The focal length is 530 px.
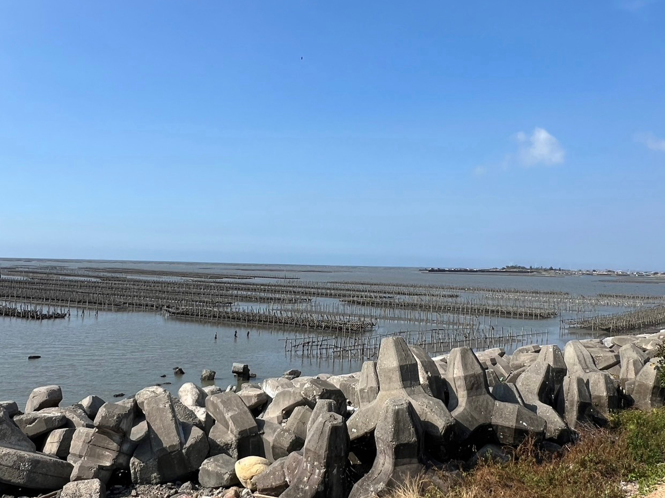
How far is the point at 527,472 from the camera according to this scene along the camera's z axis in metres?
6.75

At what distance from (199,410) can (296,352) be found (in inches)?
650

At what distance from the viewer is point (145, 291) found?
189 ft

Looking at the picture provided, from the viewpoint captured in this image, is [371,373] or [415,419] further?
[371,373]

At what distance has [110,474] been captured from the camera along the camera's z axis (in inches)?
300

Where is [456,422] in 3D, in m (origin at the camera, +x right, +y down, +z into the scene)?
(1.70, 2.38, 7.20)

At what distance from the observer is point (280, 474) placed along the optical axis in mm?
6916

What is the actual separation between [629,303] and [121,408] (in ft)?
201

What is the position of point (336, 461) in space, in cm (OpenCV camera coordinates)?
(5, 254, 629)

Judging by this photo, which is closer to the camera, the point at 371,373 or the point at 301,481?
the point at 301,481

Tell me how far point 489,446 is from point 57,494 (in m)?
6.02

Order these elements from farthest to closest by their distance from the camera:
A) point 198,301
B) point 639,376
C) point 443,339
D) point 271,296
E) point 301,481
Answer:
point 271,296 → point 198,301 → point 443,339 → point 639,376 → point 301,481

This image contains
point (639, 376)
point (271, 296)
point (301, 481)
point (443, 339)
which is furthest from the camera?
point (271, 296)

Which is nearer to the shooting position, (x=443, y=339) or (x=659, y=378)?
(x=659, y=378)

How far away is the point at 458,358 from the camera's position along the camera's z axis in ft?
26.9

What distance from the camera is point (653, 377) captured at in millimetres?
10383

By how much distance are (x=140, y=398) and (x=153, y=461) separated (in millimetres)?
1153

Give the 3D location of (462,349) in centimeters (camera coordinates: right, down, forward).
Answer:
(205, 159, 829)

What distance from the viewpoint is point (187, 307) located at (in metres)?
41.1

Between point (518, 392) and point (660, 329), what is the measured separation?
34.9 m

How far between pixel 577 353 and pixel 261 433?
6981 mm

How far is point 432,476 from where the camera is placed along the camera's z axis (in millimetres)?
6351

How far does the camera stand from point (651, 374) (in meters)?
10.4
